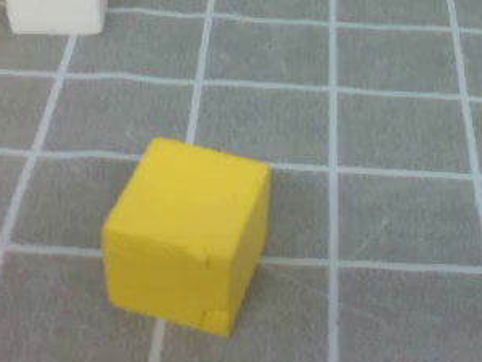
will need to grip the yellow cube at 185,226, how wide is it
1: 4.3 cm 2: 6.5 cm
1: 4.3 cm
